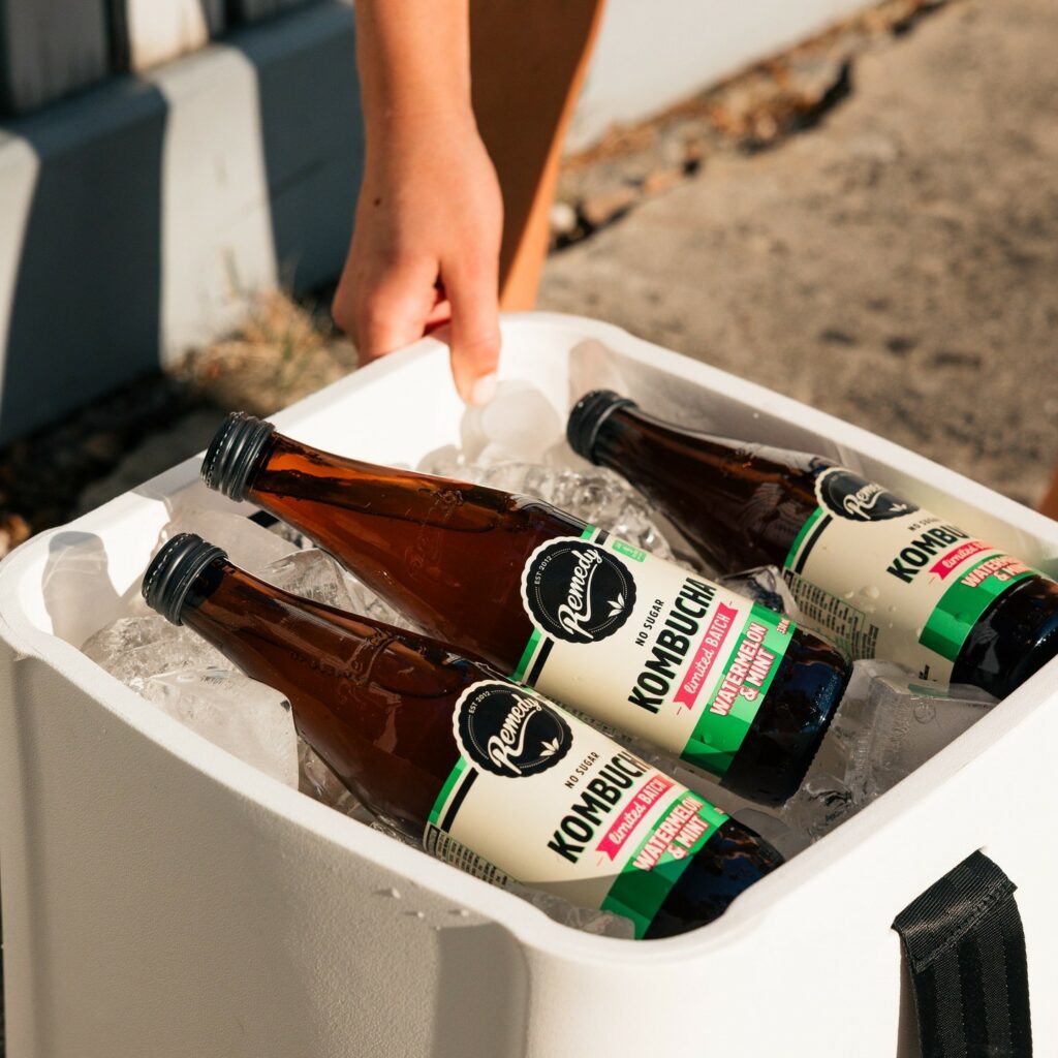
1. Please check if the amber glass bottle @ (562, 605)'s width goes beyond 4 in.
No.
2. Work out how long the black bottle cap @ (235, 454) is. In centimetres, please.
I'd guess 2.6 cm.
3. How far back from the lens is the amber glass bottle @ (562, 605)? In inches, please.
27.6 in from the camera.
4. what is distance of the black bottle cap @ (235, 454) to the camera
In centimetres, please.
About 71.2 cm.
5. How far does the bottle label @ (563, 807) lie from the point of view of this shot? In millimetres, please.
Roughly 643 mm.
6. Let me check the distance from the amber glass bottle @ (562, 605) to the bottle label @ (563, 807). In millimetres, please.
79 mm
